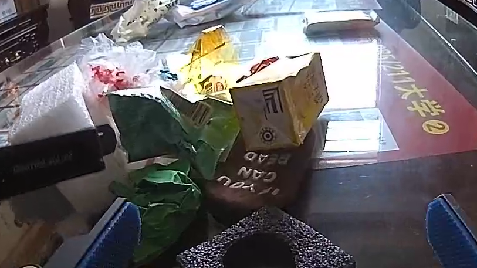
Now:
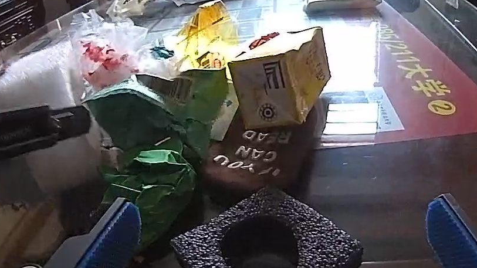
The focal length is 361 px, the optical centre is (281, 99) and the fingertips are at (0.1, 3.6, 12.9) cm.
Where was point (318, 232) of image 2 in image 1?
[314, 248]
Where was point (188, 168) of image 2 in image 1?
[193, 187]
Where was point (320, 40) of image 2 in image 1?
[318, 64]
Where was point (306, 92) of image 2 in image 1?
[304, 115]
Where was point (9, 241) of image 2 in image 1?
[13, 256]
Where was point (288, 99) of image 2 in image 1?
[286, 123]
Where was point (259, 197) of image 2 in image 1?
[258, 216]
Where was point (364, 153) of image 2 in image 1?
[359, 174]
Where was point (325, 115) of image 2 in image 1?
[324, 134]
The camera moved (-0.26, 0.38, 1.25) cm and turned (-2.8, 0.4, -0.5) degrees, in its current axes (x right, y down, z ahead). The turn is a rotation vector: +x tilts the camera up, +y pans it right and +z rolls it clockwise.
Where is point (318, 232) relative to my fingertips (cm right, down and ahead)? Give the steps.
Match in image 1: (314, 248)
Lens distortion: too large to triangulate
Depth ~ 15.7 cm
Right of the camera ~ 1.7 cm
Down from the camera ~ 6.1 cm
From the fingertips = (right, down, depth) - fingertips = (1.7, 6.1, 15.7) - (0.1, 3.6, 12.9) = (1.6, 2.5, 2.8) cm
Between the fingers? no
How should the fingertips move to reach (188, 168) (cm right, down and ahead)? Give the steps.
Match in image 1: (193, 187)
Lens distortion: small
Corrected for the turn = (193, 187) rotated by (2.8, -0.4, 0.5) degrees = (191, 168)
Disparity in x = 191 - 188 = 3 px, too small to triangulate
Depth ~ 20.1 cm
Right of the camera = (x - centre x) * depth / focal length = (188 - 281) * 20.1 / 361 = -5.2 cm
Down from the camera = (y - centre y) * depth / focal length = (168 - 99) * 20.1 / 361 = 3.8 cm
From the fingertips = (right, down, depth) - fingertips = (-5.2, 3.8, 20.1) - (0.1, 3.6, 12.9) = (-5.3, 0.2, 7.2) cm
Between the fingers? no
